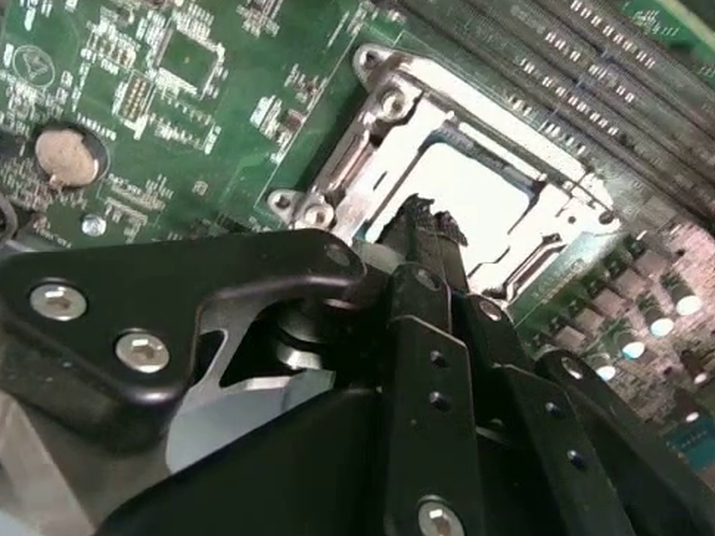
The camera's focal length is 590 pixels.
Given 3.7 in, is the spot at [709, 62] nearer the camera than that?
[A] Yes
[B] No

B

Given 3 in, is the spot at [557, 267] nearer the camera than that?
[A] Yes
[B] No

B

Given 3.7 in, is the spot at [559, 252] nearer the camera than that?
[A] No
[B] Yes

A

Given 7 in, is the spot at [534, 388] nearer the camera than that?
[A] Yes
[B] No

A

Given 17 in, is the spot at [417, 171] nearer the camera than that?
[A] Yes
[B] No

A

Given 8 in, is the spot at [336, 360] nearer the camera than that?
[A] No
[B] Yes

B

